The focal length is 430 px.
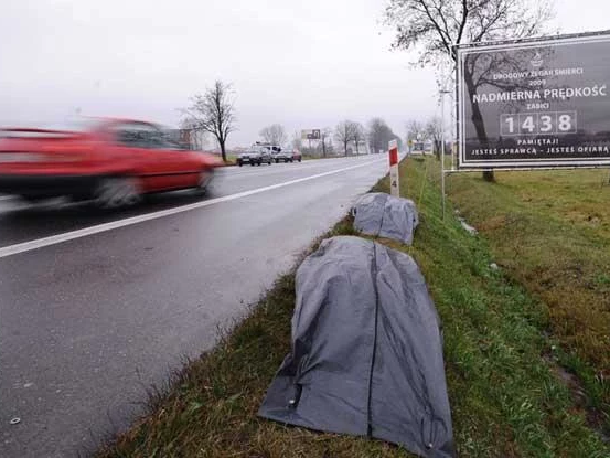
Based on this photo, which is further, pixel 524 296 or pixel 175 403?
pixel 524 296

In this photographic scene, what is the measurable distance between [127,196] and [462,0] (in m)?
18.4

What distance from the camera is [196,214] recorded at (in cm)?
672

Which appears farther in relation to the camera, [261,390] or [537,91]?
[537,91]

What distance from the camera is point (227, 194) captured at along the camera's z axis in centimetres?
934

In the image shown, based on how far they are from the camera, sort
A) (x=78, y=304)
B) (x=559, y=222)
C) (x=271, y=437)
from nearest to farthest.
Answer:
(x=271, y=437) < (x=78, y=304) < (x=559, y=222)

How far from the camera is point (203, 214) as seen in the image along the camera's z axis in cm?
675

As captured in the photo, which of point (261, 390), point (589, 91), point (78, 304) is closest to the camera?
point (261, 390)

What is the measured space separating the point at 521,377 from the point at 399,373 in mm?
1816

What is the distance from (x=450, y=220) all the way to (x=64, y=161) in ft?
24.1

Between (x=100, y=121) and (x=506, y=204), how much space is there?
30.7 ft

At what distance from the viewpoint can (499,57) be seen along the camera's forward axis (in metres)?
7.75

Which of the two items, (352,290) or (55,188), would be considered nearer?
(352,290)

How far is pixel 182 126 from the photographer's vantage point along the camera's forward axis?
5223 centimetres

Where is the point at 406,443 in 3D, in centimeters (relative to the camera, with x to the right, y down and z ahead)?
(43, 91, 186)

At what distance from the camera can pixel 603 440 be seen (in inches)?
119

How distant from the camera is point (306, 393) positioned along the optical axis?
201 centimetres

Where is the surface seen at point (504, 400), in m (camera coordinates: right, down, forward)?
(1.28, 1.10, 2.82)

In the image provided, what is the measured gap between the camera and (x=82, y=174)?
582 cm

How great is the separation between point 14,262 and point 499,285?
5.40 m

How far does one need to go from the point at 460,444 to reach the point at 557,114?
709 centimetres

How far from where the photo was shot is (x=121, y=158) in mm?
6451

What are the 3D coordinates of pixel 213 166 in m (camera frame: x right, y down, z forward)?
(-1.99, -1.36, 9.39)
